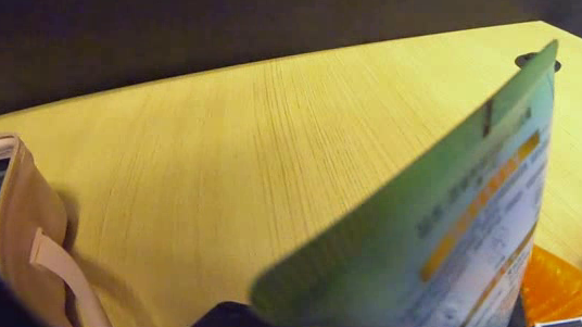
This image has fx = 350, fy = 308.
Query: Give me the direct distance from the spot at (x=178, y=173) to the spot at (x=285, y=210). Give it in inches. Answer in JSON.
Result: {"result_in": 5.9}
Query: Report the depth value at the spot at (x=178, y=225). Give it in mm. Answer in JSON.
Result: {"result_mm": 349}
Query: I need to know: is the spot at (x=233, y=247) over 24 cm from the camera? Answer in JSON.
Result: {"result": true}
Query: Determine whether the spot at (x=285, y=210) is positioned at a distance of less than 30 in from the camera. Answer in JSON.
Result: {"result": true}
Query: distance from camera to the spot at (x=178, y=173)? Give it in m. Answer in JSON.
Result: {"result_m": 0.409}
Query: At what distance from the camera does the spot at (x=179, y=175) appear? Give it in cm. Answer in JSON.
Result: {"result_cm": 40.7}
